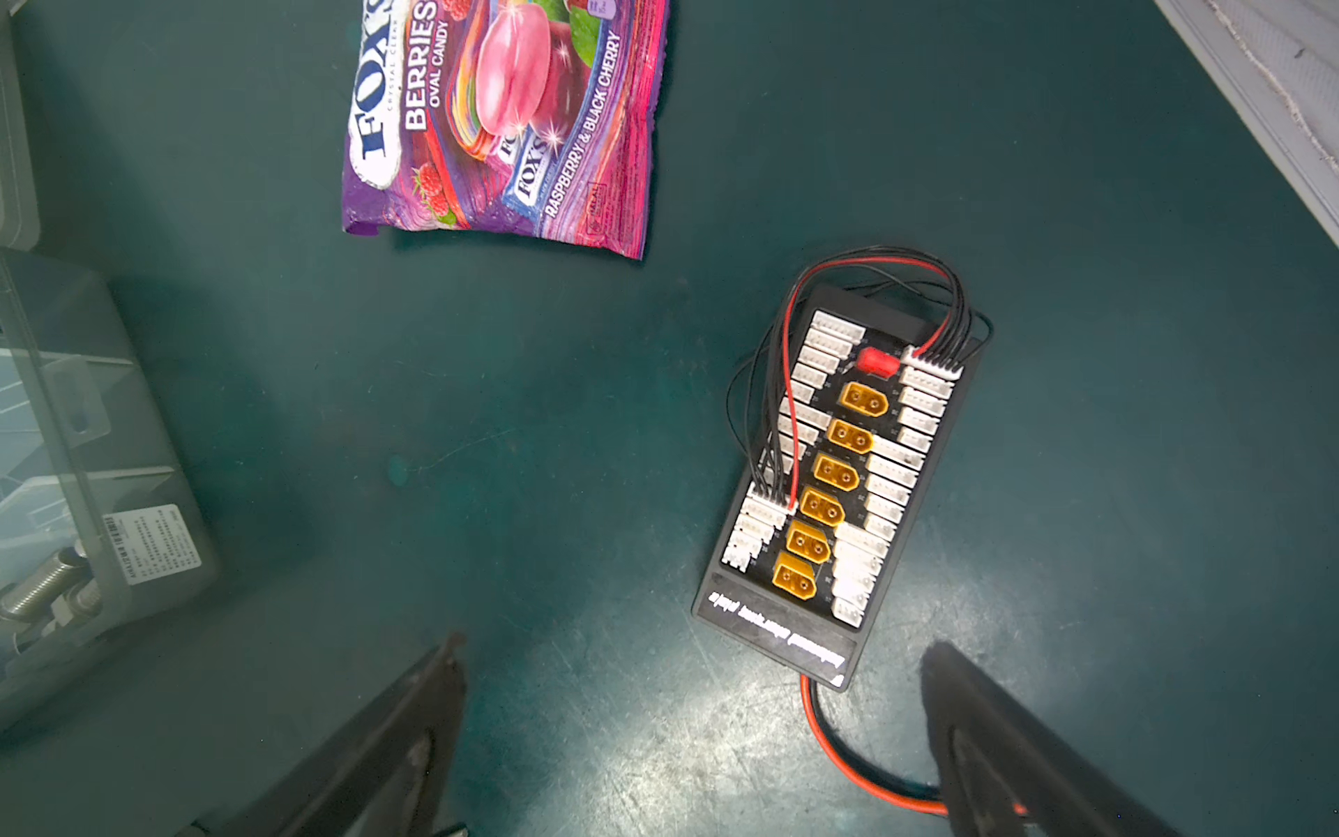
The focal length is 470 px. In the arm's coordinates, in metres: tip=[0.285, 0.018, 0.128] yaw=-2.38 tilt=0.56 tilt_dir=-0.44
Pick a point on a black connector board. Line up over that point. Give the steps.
Black connector board: at (841, 471)
Spot straight below the gripper: (740, 548)
Offset right in the picture ≈ 0.040 m
Offset up in the picture ≈ 0.030 m
Picture right, in the arm's axes = (cos(yaw), sin(yaw)) = (cos(-2.38), sin(-2.38)) = (-0.724, -0.690)
Picture up, in the arm's axes = (-sin(yaw), cos(yaw)) = (0.690, -0.724)
Move = offset right × picture right + offset up × picture up = 0.040 × (-0.724, -0.690) + 0.030 × (0.690, -0.724) = (-0.008, -0.049) m
Goal = tip + move = (0.285, 0.018) + (-0.008, -0.049) = (0.277, -0.031) m
Distance to move = √((-0.008)² + (-0.049)²) = 0.050 m
Lined up already (within 0.02 m)? 0.050 ≥ 0.02, so no
